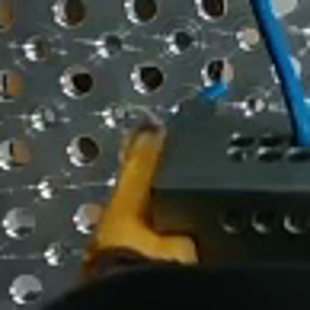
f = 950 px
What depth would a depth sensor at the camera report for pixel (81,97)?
Approximately 0.280 m
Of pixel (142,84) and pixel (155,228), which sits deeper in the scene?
Pixel (142,84)
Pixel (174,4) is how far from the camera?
Approximately 0.271 m
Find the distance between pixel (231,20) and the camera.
Approximately 0.270 m
